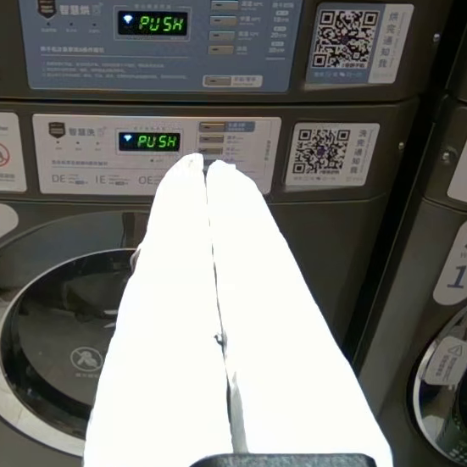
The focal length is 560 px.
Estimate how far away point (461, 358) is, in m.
0.833
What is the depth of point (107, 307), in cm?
81.9
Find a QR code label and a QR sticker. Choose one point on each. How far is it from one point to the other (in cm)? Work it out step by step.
QR code label: pixel (332, 147), depth: about 66.2 cm
QR sticker: pixel (340, 51), depth: about 59.2 cm
Difference in the image plane: about 9.4 cm
Depth difference = 66.2 - 59.2 = 7.0 cm
Straight-line distance = sqrt(difference in the image plane^2 + depth difference^2) = sqrt(9.4^2 + 7.0^2) = 11.7 cm
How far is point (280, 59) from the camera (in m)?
0.590
